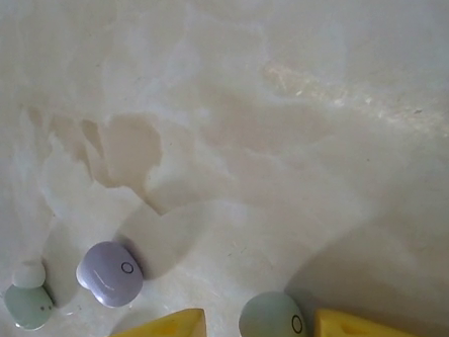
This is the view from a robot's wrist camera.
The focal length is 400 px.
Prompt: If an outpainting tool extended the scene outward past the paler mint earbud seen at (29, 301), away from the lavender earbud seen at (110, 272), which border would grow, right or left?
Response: left

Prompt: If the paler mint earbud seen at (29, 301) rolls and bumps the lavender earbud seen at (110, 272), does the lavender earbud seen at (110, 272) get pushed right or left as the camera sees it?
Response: right

